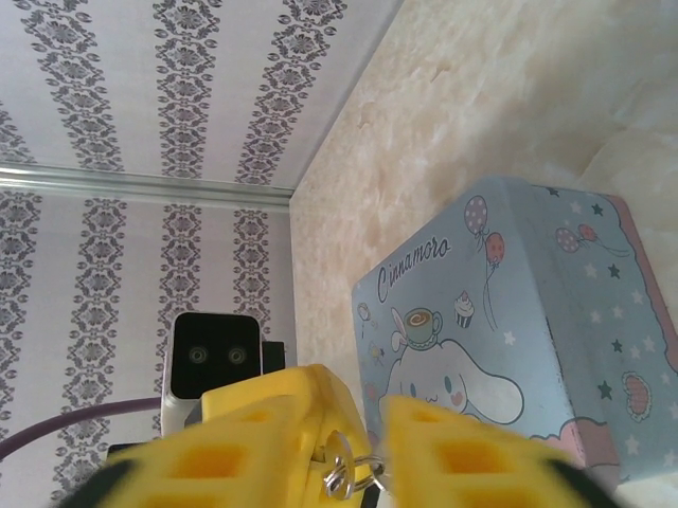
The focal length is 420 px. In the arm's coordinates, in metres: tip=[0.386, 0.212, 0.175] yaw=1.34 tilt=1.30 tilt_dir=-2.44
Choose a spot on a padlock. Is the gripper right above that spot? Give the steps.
Padlock: pixel (345, 473)
Where the gripper would land: right of the picture
Offset right in the picture ≈ -0.023 m
Offset up in the picture ≈ -0.021 m
Picture right, in the arm's axes = (cos(yaw), sin(yaw)) = (cos(1.34), sin(1.34)) = (0.229, 0.973)
Picture up, in the arm's axes = (-sin(yaw), cos(yaw)) = (-0.973, 0.229)
Move = offset right * picture right + offset up * picture up = -0.023 * (0.229, 0.973) + (-0.021) * (-0.973, 0.229) = (0.015, -0.027) m
Goal = tip + move = (0.386, 0.212) + (0.015, -0.027) = (0.401, 0.185) m
Distance to move = sqrt(0.015^2 + (-0.027)^2) = 0.031 m
Lined up (within 0.02 m)? 0.031 >= 0.02, so no
